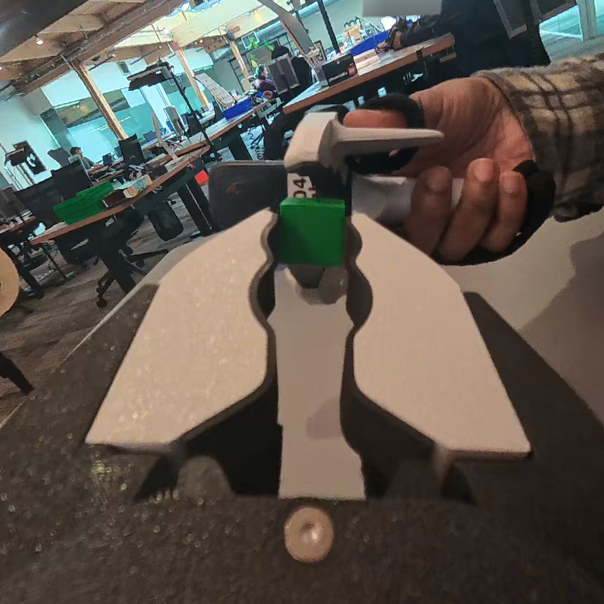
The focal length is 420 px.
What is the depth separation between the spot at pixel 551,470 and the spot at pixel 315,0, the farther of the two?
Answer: 235.0 centimeters
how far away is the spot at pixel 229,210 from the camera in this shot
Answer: 26.8 centimeters
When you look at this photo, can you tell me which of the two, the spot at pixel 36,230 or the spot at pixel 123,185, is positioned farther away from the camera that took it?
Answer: the spot at pixel 36,230
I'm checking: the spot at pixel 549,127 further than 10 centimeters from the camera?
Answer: yes
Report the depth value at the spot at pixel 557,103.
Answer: 23.2 centimeters
